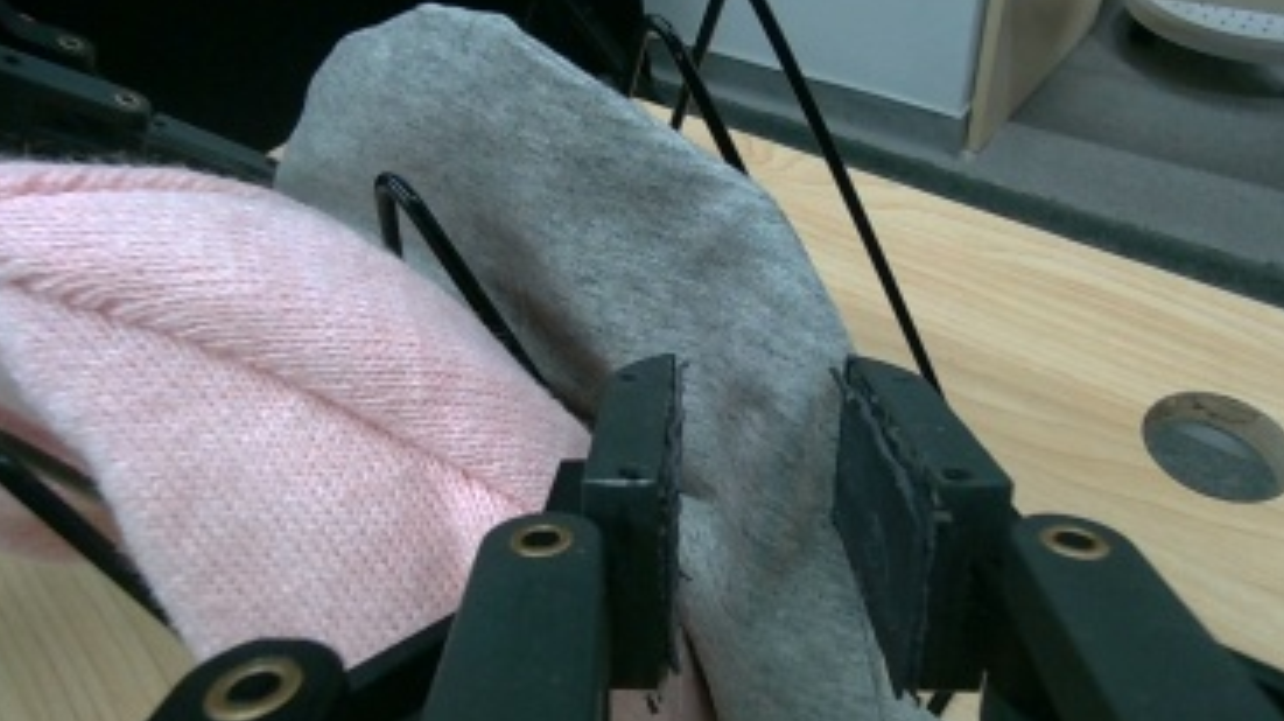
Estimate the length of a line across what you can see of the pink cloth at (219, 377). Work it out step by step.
Real size ~ 4.5 cm
Edges: (105, 497), (355, 236)
Size in pixels = sqrt((355 - 105)**2 + (497 - 236)**2) = 361 px
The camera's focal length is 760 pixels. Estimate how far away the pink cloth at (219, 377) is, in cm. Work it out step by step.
Distance from the camera = focal length * real size / size in pixels = 760 * 4.5 / 361 = 9.5 cm
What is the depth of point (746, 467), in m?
0.110
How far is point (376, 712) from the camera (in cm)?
6.3
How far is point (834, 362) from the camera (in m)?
0.108
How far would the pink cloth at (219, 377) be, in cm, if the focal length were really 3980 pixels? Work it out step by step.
Distance from the camera = focal length * real size / size in pixels = 3980 * 4.5 / 361 = 49.6 cm
